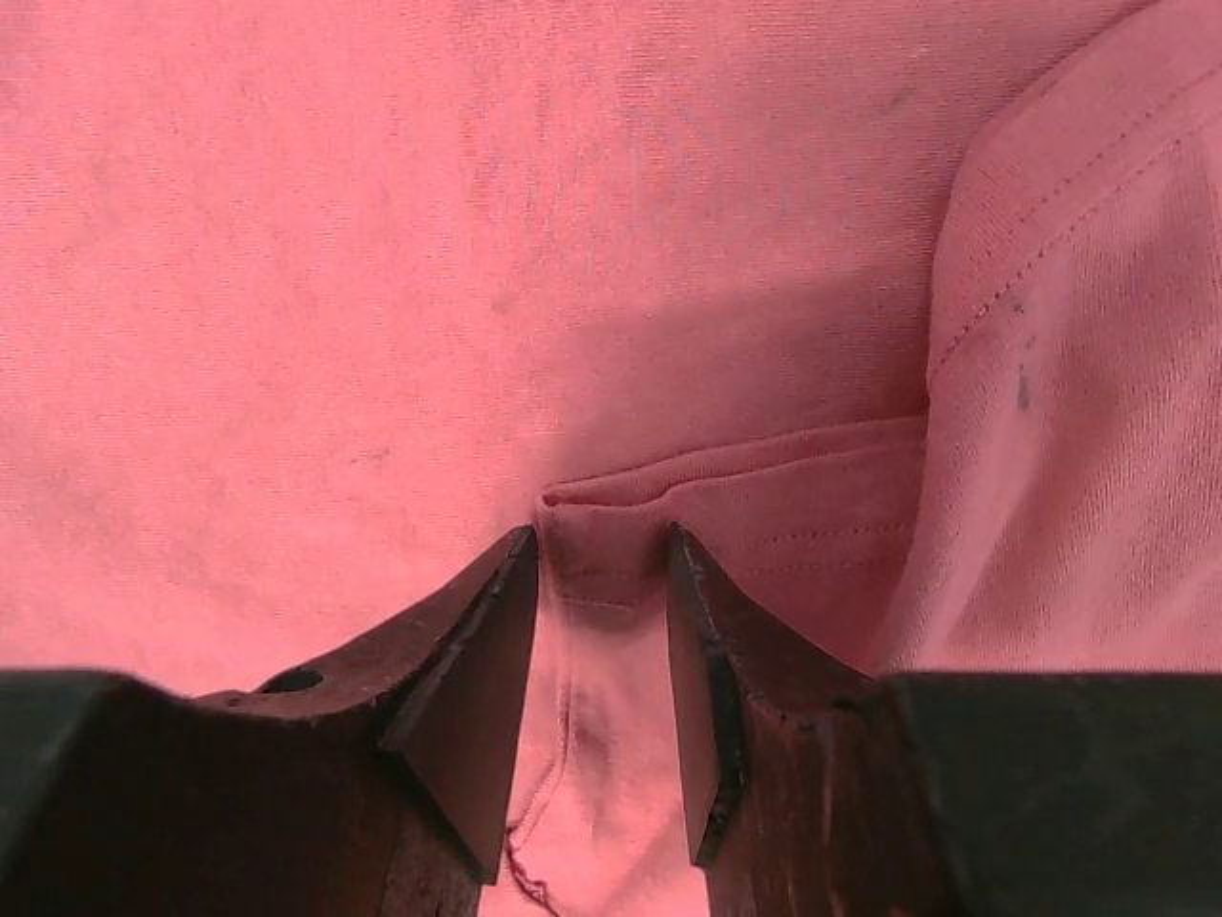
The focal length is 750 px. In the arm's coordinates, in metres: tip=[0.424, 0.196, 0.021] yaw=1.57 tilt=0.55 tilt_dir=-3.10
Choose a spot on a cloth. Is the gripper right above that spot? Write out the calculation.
Cloth: at (379, 272)
Spot straight below the gripper: (601, 539)
Gap right in the picture ≈ -0.040 m
Gap up in the picture ≈ 0.053 m
Picture right, in the arm's axes = (cos(yaw), sin(yaw)) = (cos(1.57), sin(1.57)) = (0.001, 1.000)
Picture up, in the arm's axes = (-sin(yaw), cos(yaw)) = (-1.000, 0.001)
Move = gap right × picture right + gap up × picture up = -0.040 × (0.001, 1.000) + 0.053 × (-1.000, 0.001) = (-0.053, -0.040) m
Target = tip + move = (0.424, 0.196) + (-0.053, -0.040) = (0.371, 0.156) m
Length of the move = √((-0.053)² + (-0.040)²) = 0.066 m
Lined up (within 0.02 m)? 0.066 ≥ 0.02, so no
